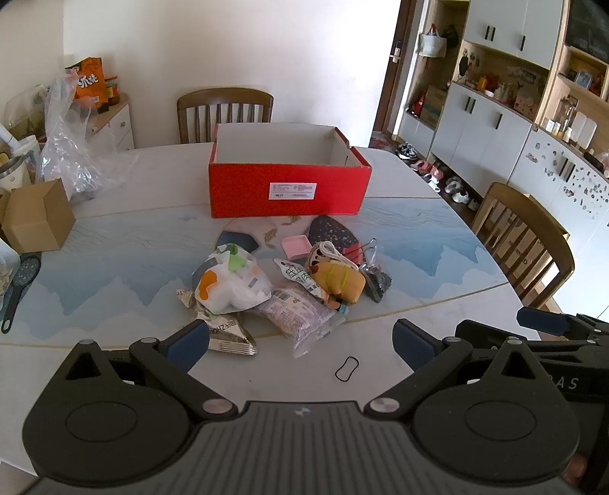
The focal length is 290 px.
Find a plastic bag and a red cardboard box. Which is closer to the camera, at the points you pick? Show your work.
Plastic bag: at (299, 315), depth ≈ 32.2 cm
Red cardboard box: at (271, 169), depth ≈ 44.5 cm
Comparison: 32.2 < 44.5
Answer: plastic bag
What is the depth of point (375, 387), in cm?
30.8
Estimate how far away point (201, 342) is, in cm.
11.9
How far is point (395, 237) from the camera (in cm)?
52.4
